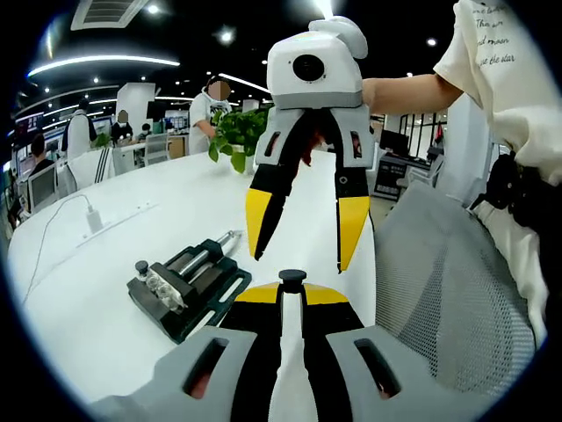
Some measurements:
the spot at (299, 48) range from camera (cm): 9.4
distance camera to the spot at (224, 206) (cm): 47.4
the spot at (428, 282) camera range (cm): 18.7
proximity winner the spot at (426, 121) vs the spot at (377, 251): spot at (377, 251)
